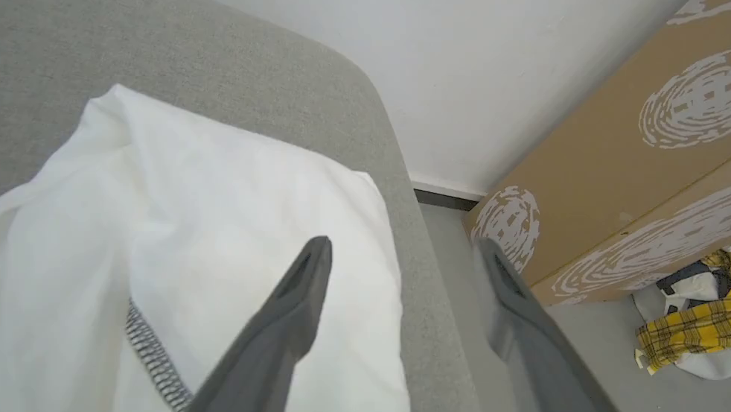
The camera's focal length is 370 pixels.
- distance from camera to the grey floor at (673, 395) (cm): 79
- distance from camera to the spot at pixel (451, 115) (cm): 68
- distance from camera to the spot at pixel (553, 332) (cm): 7
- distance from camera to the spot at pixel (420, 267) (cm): 26
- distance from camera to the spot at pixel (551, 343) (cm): 7
